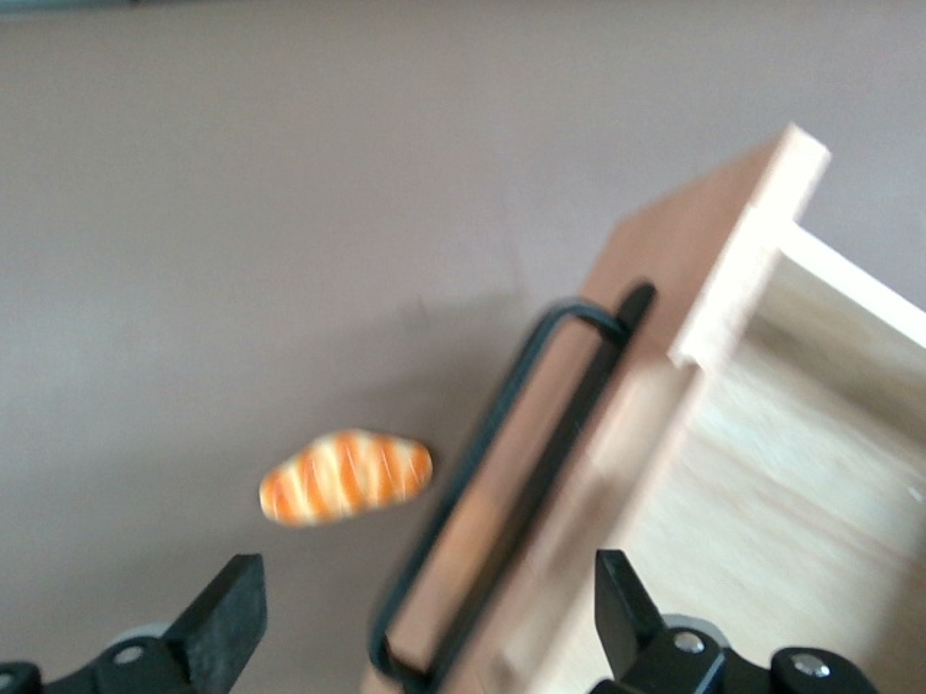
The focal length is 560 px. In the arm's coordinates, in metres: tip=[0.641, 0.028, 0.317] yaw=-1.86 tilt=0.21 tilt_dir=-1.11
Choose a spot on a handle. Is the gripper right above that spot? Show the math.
Handle: at (459, 487)
Spot straight below the gripper: (394, 412)
Offset right in the image ≈ 0.016 m
Offset up in the image ≈ 0.002 m
Image right, in the arm's axes = (cos(yaw), sin(yaw)) = (cos(-1.86), sin(-1.86)) = (-0.285, -0.958)
Image up, in the arm's axes = (-sin(yaw), cos(yaw)) = (0.958, -0.285)
Move = offset right * image right + offset up * image up = 0.016 * (-0.285, -0.958) + 0.002 * (0.958, -0.285) = (-0.003, -0.016) m
Goal = tip + move = (0.641, 0.028) + (-0.003, -0.016) = (0.638, 0.012) m
Distance to move = sqrt((-0.003)^2 + (-0.016)^2) = 0.016 m
Lined up (within 0.02 m)? 0.016 < 0.02, so yes
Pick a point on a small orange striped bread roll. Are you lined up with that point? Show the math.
Small orange striped bread roll: at (349, 476)
Spot straight below the gripper: (394, 412)
Offset right in the image ≈ -0.036 m
Offset up in the image ≈ -0.044 m
Image right, in the arm's axes = (cos(yaw), sin(yaw)) = (cos(-1.86), sin(-1.86)) = (-0.285, -0.958)
Image up, in the arm's axes = (-sin(yaw), cos(yaw)) = (0.958, -0.285)
Move = offset right * image right + offset up * image up = -0.036 * (-0.285, -0.958) + (-0.044) * (0.958, -0.285) = (-0.032, 0.047) m
Goal = tip + move = (0.641, 0.028) + (-0.032, 0.047) = (0.609, 0.075) m
Distance to move = sqrt((-0.032)^2 + 0.047^2) = 0.057 m
Lined up (within 0.02 m)? 0.057 >= 0.02, so no
